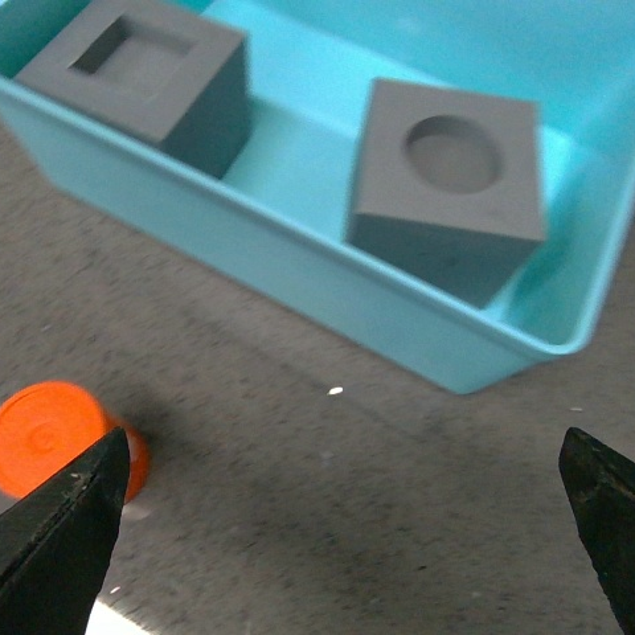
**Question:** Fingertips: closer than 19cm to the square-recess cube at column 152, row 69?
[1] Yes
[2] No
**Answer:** [2]

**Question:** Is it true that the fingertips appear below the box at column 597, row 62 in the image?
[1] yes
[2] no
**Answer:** [1]

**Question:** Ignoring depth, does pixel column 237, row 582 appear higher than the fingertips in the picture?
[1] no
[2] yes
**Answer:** [1]

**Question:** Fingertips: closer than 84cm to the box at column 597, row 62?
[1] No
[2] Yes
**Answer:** [2]

